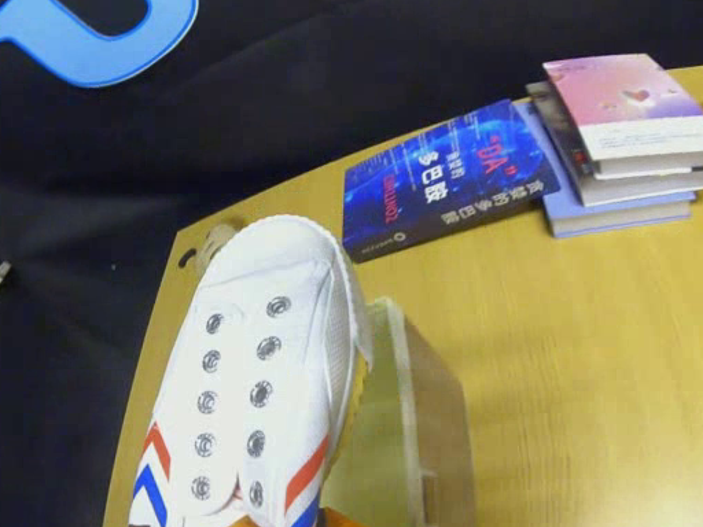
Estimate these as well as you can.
Q: What's the depth of the wooden tabletop at (646, 426) in this frame (inches)?
A: 11.4 inches
Q: What is the direct line distance between the spot at pixel (596, 111) and the dark blue book at (446, 179) (inches)?
A: 8.0 inches
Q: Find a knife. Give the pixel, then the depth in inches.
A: knife not found
